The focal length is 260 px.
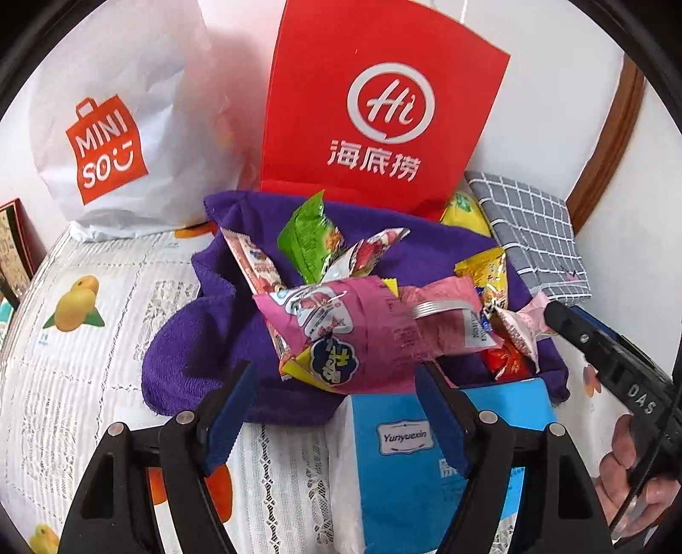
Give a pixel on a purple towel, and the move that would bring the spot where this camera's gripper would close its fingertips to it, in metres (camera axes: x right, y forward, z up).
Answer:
[192, 341], offset (-0.083, 0.003, 0.009)

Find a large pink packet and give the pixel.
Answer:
(353, 328)

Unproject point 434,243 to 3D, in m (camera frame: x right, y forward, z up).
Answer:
(0.119, 0.299, 0.064)

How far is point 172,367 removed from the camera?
120mm

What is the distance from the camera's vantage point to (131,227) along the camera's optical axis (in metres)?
0.209

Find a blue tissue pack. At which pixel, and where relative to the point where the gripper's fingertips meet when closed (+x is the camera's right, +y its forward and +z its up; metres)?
(408, 460), offset (0.032, -0.035, -0.037)

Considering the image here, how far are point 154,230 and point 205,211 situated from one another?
6.4 cm

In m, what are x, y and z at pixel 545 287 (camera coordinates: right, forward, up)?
(0.294, 0.283, 0.013)

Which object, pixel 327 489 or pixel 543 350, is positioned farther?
pixel 543 350

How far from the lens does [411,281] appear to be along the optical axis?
26.1 centimetres

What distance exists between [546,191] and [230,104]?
62.4 cm

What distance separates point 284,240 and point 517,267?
0.286 meters

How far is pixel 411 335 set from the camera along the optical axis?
144 mm

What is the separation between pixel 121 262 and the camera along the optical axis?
194mm

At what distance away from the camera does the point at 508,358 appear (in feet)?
0.606

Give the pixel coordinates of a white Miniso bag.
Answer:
(114, 127)

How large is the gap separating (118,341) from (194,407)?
9.5 cm

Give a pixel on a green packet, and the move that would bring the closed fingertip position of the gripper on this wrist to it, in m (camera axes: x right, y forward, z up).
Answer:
(307, 238), offset (-0.023, 0.072, 0.080)

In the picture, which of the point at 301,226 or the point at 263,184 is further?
the point at 263,184

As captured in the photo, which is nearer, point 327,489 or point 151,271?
point 327,489

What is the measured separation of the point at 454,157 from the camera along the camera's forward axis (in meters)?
0.239

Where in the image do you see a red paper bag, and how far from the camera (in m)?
[375, 106], 0.193 m

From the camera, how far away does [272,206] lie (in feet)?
0.823
